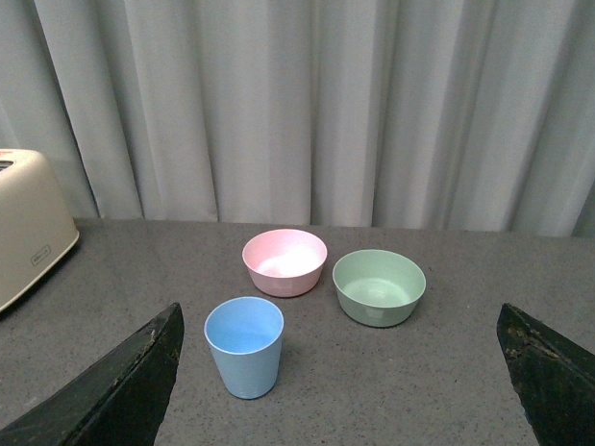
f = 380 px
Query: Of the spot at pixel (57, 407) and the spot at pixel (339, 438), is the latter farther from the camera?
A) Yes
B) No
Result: A)
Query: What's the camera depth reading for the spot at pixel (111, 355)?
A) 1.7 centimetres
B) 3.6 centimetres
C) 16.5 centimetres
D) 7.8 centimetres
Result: D)
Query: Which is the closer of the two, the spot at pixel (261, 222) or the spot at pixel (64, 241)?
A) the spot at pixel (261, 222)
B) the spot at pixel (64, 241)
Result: B)
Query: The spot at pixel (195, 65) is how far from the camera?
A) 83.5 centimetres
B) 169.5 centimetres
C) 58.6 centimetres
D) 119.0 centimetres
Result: C)
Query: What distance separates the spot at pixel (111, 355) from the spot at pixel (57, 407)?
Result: 1.4 centimetres.
